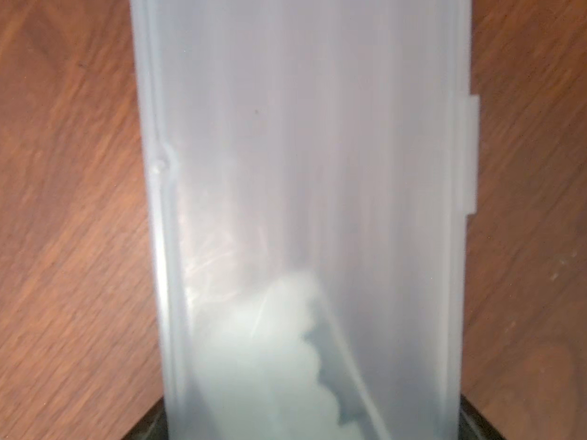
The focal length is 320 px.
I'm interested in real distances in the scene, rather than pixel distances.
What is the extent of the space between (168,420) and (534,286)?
0.359 ft

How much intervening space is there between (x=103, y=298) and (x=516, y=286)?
0.404ft

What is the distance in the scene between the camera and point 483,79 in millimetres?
85

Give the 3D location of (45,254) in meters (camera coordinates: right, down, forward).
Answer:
(-0.072, 0.010, 0.098)

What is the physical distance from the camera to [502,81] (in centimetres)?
8.5

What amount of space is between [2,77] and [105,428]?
0.099m

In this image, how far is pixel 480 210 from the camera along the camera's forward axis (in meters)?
0.088

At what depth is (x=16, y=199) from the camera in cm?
9.7

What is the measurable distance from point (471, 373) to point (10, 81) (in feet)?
0.502

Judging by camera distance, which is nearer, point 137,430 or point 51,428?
point 137,430

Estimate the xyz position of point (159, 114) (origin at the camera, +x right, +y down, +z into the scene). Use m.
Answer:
(-0.036, -0.026, 0.090)

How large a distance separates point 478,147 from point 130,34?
99 mm

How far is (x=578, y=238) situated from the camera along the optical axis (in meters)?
0.086

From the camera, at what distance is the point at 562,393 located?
0.296ft

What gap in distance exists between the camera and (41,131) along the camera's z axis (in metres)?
0.094

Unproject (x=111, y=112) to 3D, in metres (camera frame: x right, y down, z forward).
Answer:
(-0.050, -0.027, 0.092)

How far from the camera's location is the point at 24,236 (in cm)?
9.8

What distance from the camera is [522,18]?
0.271 feet
